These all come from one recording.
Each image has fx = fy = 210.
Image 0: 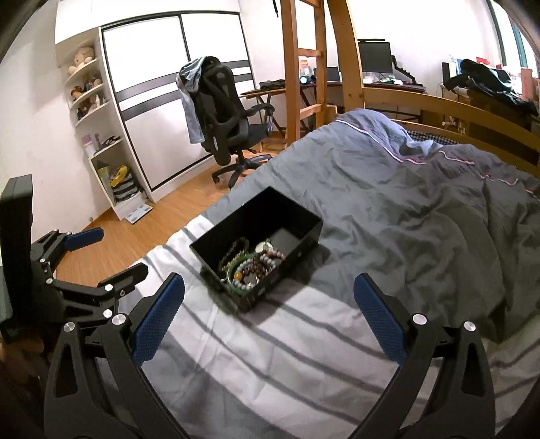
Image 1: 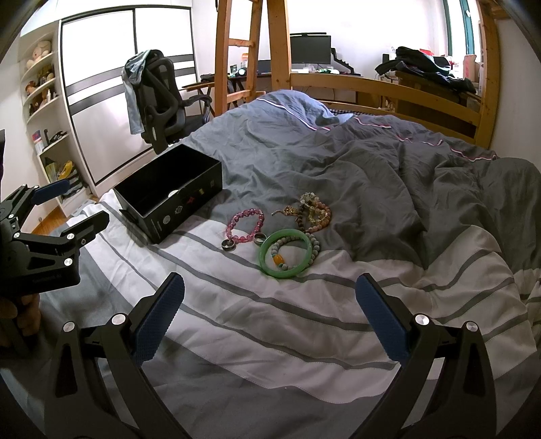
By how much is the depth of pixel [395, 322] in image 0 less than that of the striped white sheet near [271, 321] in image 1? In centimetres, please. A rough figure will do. 14
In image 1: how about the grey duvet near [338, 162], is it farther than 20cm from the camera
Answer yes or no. yes
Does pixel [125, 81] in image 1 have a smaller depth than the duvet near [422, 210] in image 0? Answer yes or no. no
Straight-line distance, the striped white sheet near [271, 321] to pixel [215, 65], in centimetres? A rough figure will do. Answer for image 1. 88
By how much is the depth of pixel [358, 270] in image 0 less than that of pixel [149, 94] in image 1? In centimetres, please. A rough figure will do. 87
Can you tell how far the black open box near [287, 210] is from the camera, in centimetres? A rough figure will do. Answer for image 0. 36
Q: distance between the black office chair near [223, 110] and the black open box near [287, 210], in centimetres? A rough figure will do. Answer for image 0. 131
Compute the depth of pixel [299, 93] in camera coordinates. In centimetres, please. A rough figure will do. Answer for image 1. 70
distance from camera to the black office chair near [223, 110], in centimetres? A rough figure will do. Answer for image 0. 135
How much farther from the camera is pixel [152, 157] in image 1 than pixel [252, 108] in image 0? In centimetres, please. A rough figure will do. 67
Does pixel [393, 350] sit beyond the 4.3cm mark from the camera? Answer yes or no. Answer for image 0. yes
